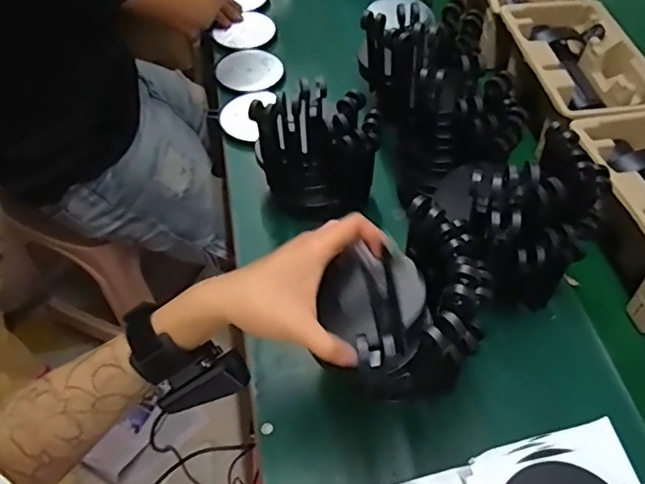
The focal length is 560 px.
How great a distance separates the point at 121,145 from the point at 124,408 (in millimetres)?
607

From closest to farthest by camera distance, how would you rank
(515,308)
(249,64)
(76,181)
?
(515,308), (249,64), (76,181)

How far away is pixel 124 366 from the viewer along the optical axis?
1.347 ft

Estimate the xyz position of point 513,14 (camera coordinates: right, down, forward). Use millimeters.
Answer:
(252, -299, 717)

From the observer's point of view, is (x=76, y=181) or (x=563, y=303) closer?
(x=563, y=303)

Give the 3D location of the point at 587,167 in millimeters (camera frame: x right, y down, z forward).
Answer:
(233, -65, 474)

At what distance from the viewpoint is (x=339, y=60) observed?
0.846 m

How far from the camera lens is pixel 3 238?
105.2 centimetres

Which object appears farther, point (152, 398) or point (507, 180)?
point (152, 398)

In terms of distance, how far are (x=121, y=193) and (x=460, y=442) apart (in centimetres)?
68.8

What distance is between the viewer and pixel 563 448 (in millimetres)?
388

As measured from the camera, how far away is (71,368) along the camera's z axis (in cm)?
42.0

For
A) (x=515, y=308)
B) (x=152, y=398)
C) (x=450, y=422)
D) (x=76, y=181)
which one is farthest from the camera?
(x=152, y=398)

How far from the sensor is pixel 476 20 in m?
0.642

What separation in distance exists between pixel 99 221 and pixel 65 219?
2.37 inches

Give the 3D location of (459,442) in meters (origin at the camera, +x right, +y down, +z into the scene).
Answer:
(0.119, 0.172, 0.474)

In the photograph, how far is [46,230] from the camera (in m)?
1.003

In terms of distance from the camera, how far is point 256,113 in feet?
1.759

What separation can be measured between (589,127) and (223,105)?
0.460 meters

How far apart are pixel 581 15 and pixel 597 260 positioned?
0.366 m

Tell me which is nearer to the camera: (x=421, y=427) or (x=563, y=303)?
(x=421, y=427)

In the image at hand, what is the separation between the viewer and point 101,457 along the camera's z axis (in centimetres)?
117.3

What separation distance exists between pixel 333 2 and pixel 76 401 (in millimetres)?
756
